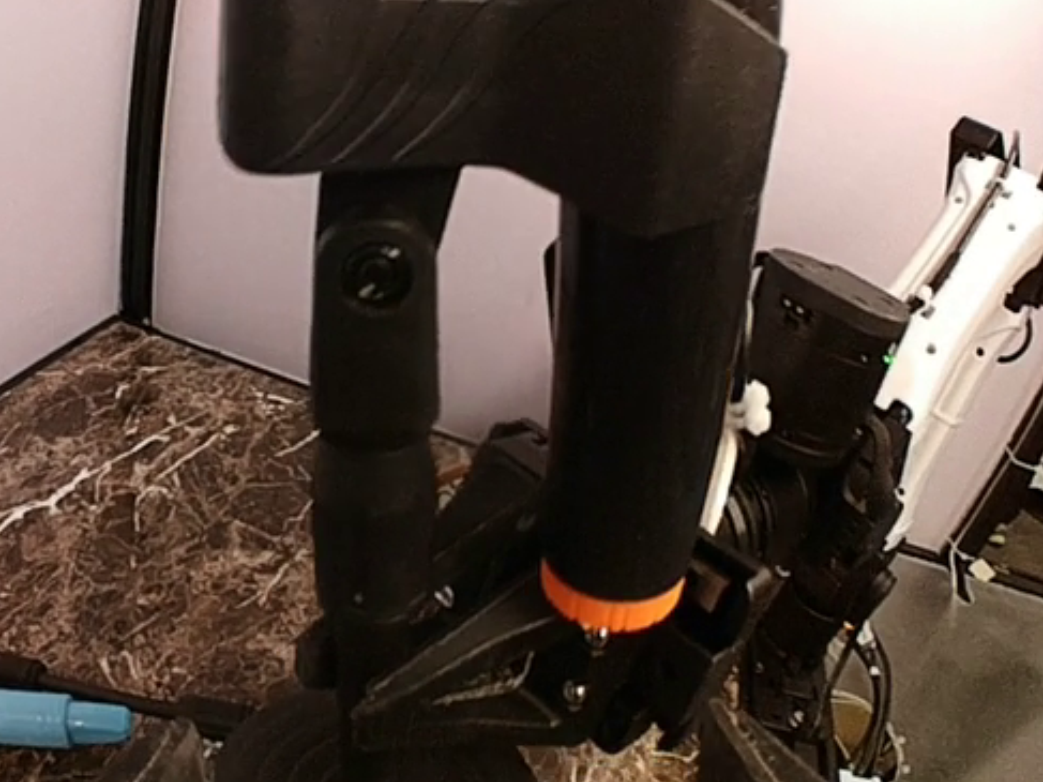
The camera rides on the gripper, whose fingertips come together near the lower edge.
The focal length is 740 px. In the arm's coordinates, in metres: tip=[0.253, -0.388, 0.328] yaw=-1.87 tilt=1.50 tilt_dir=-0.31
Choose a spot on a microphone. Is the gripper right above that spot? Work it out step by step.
Microphone: pixel (656, 326)
Spot straight below the gripper: below the image
Offset right in the image ≈ 0.025 m
Offset up in the image ≈ 0.052 m
Image right, in the arm's axes = (cos(yaw), sin(yaw)) = (cos(-1.87), sin(-1.87)) = (-0.295, -0.956)
Image up, in the arm's axes = (-sin(yaw), cos(yaw)) = (0.956, -0.295)
Move = offset right * image right + offset up * image up = 0.025 * (-0.295, -0.956) + 0.052 * (0.956, -0.295) = (0.042, -0.039) m
Goal = tip + move = (0.253, -0.388) + (0.042, -0.039) = (0.295, -0.427) m
Distance to move = sqrt(0.042^2 + (-0.039)^2) = 0.057 m
Lined up (within 0.02 m)? 0.057 >= 0.02, so no
